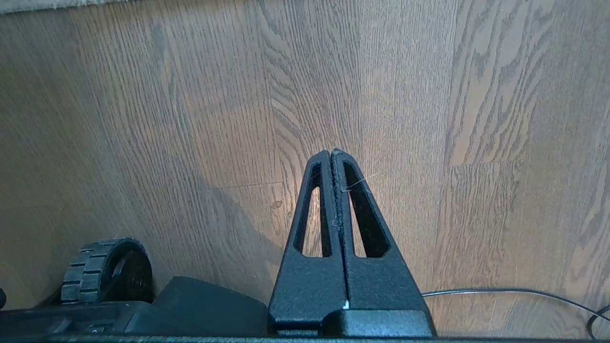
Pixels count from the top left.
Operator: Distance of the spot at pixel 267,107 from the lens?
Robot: 435 mm
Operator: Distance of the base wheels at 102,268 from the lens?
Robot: 428 mm
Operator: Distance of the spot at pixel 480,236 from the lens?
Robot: 518 mm
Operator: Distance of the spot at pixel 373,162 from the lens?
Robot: 466 mm
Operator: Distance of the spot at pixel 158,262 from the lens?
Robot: 548 mm
